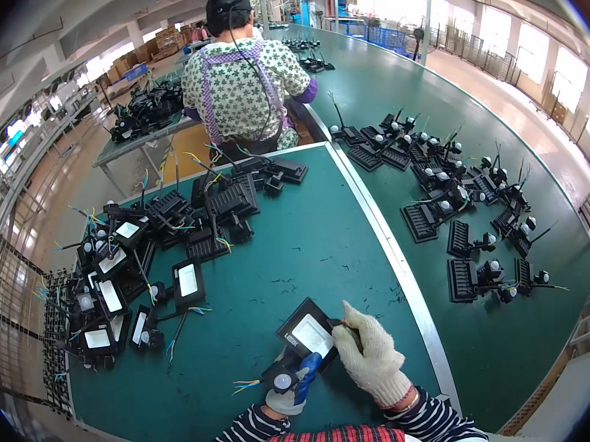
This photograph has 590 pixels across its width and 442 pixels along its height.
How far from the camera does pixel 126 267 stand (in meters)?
0.438

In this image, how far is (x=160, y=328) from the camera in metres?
0.401

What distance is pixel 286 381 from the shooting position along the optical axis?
0.822 feet

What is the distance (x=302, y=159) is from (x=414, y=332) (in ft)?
1.809

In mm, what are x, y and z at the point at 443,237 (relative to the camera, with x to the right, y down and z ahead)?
(388, 41, 501)

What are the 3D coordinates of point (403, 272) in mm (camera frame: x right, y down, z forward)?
(240, 112, 450)

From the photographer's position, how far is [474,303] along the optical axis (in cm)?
39.0

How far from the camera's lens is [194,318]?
419mm

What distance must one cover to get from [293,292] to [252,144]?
0.550 metres

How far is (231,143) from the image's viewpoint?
2.648ft

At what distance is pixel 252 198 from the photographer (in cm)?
55.0

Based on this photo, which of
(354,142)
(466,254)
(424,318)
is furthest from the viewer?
(354,142)

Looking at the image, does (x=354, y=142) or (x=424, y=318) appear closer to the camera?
(x=424, y=318)

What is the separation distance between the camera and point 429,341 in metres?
0.353

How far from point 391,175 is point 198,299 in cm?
61.2

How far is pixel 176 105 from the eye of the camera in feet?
3.427

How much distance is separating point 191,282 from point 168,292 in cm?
6.2

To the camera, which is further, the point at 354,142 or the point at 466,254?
the point at 354,142

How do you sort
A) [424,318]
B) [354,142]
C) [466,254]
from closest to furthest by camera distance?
[424,318] < [466,254] < [354,142]

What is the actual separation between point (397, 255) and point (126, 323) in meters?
0.679

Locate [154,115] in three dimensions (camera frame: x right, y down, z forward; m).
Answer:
(-0.752, -0.574, 0.952)

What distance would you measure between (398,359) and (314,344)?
13.3cm
